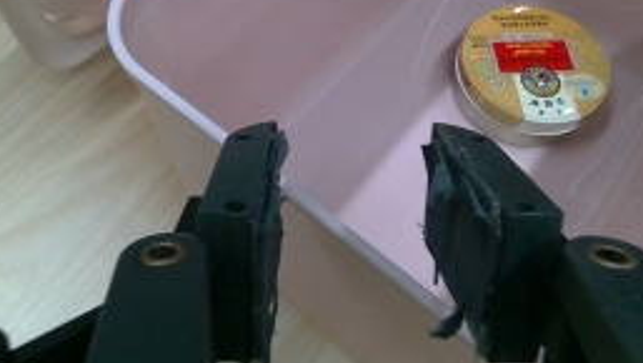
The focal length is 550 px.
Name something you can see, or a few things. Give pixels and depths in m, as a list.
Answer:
- round gold tin [534, 68]: 0.254 m

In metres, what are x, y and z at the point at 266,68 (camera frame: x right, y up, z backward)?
(-0.024, 0.048, -0.228)

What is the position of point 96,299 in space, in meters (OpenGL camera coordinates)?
(-0.093, -0.048, -0.226)

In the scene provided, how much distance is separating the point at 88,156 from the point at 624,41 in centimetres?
27.0

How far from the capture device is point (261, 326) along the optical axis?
7.9 cm

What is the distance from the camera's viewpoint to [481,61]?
10.06 inches

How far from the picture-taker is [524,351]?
0.083 meters

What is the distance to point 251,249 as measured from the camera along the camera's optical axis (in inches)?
2.96

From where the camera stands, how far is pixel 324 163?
10.11 inches

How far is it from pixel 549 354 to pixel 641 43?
246 mm

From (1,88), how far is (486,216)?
0.879 ft

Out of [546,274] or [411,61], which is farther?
[411,61]

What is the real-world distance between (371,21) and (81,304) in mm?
198

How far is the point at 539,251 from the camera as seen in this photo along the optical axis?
0.252 feet

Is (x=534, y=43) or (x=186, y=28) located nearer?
(x=186, y=28)

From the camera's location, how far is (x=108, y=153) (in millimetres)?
254

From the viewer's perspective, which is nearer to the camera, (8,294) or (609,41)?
(8,294)

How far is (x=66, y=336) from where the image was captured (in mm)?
66
